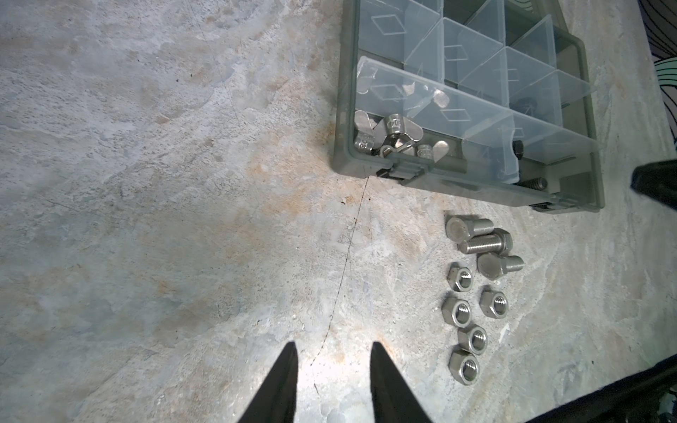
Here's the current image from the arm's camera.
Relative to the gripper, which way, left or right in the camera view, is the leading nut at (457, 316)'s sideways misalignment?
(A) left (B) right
B

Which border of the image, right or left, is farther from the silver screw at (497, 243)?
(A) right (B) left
B

